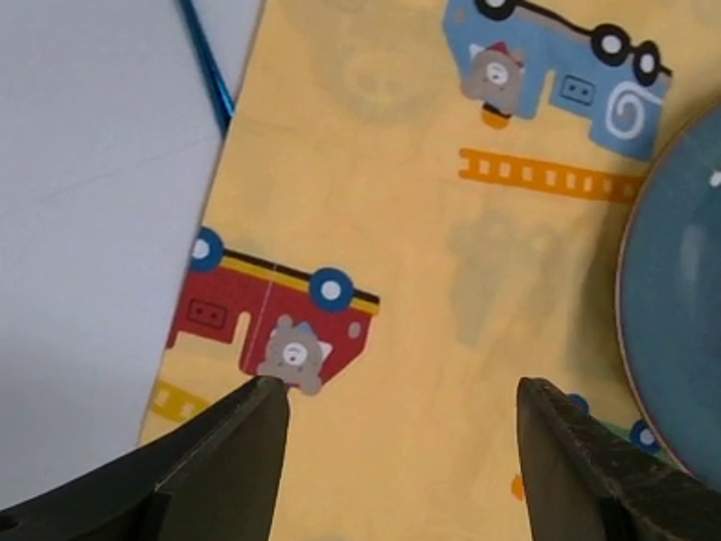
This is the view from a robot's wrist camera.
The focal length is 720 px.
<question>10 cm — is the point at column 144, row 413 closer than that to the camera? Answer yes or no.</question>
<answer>no</answer>
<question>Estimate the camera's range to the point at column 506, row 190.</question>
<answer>~31.3 cm</answer>
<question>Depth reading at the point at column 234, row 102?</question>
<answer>~29.3 cm</answer>
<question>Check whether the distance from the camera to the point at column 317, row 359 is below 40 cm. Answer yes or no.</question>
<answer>yes</answer>
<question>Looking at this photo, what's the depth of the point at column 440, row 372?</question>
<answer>~31.3 cm</answer>
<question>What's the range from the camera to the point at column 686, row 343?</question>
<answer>~32.0 cm</answer>
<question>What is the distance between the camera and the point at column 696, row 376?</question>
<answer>~32.3 cm</answer>
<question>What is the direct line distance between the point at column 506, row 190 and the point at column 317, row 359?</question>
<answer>~11.0 cm</answer>
